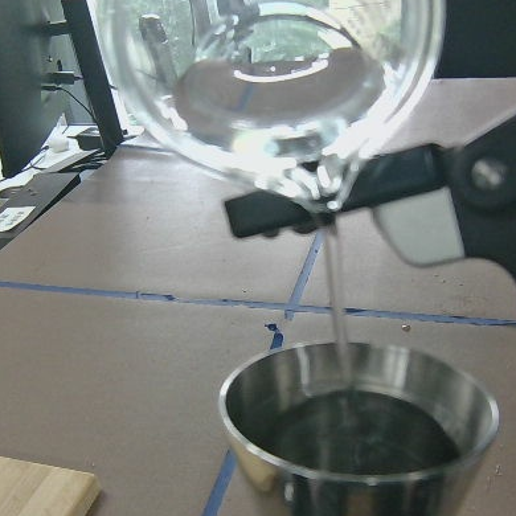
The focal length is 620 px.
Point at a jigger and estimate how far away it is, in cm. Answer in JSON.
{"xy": [372, 424], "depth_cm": 21.2}
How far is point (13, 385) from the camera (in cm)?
56.1
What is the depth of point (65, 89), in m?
1.139
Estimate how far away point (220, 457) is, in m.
0.471
